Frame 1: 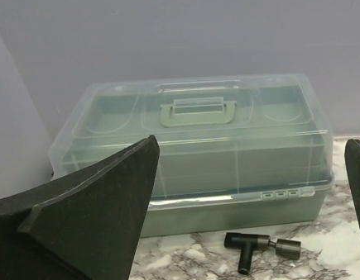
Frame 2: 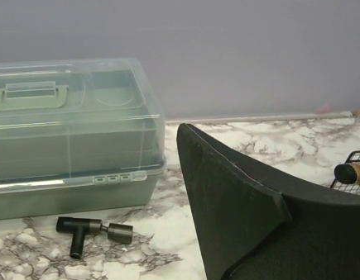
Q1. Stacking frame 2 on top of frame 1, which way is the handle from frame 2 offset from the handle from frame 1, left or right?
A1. left

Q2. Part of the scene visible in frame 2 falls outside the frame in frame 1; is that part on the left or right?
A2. right

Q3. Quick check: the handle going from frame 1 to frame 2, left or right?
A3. left

